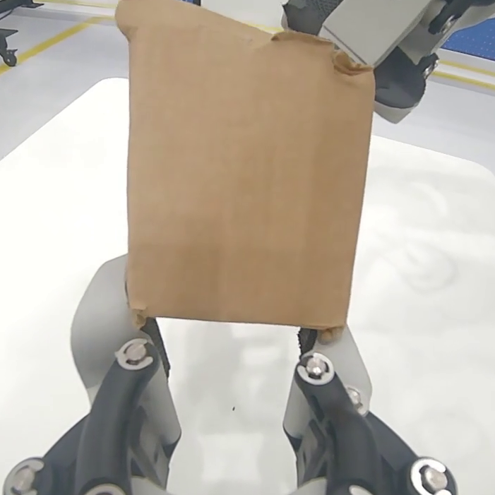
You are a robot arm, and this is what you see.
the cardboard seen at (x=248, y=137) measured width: 6.6 centimetres
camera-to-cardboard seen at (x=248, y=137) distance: 9.1 centimetres
